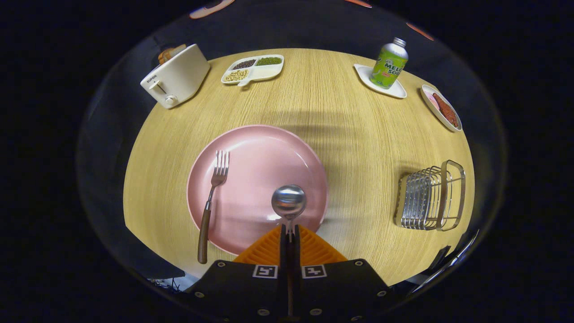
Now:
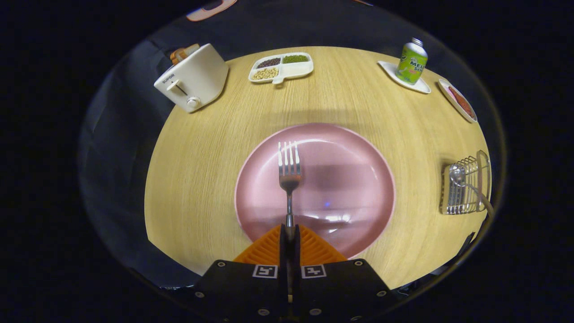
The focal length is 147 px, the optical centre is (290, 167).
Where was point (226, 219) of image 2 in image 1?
[183, 206]
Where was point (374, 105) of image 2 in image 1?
[331, 109]
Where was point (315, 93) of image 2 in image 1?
[275, 96]
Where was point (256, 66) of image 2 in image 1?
[232, 67]
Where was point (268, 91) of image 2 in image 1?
[235, 92]
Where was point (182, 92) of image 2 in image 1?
[162, 91]
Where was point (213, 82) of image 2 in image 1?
[190, 82]
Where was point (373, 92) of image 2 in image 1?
[336, 96]
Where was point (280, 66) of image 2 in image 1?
[252, 68]
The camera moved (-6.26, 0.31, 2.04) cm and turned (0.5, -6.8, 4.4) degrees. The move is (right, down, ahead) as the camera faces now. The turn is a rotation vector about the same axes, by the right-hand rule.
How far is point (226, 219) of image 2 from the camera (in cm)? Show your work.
Match in image 1: (183, 206)
Lens distortion: too large to triangulate
Depth by eye ≈ 21.9 cm
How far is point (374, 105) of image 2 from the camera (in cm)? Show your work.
Match in image 1: (331, 109)
Lens distortion: too large to triangulate
Depth by eye ≈ 22.6 cm
